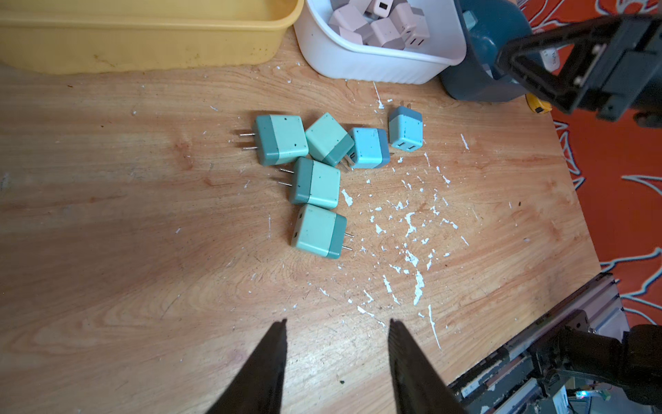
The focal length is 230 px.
Give me the in-plane correction for aiming the gripper at the yellow tub @ (198, 32). Use centimeters. Count right and up as positive.
[-10.3, 11.5]
Which direction along each gripper axis, and how far, to get the fingertips on the white tub @ (341, 59) (centimeters)? Positive means right and up and forward.
[0.8, 10.2, 22.5]
How far away along the pointing direction is the yellow tub @ (198, 32) from the gripper fingertips (centimeters)?
14.7
